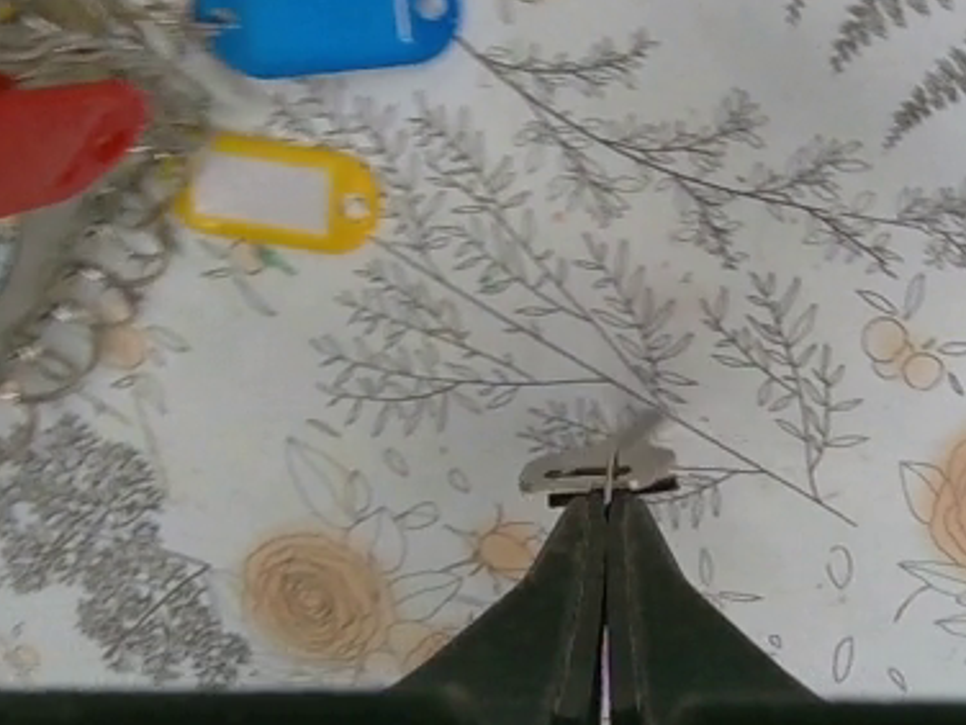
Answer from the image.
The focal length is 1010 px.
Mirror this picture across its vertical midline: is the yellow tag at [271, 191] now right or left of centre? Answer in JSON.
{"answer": "right"}

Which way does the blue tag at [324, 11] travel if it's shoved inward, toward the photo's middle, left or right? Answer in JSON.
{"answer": "right"}

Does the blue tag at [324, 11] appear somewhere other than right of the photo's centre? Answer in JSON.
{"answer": "yes"}

